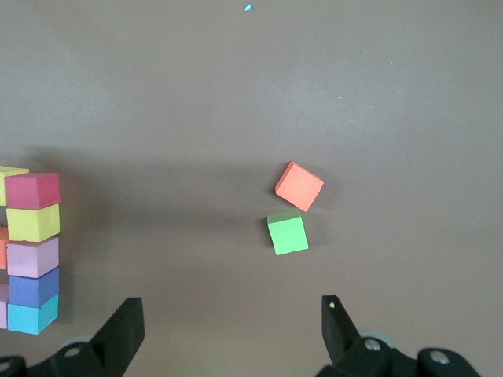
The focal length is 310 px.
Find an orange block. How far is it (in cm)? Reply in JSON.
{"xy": [299, 186], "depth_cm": 51.2}
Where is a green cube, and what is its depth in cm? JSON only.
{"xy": [285, 225], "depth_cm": 52.6}
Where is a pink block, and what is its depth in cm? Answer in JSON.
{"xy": [32, 190], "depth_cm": 53.8}
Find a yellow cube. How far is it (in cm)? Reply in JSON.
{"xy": [30, 225], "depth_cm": 55.1}
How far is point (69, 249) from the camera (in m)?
0.62
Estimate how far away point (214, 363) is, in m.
0.65
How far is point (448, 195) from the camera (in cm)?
55.4
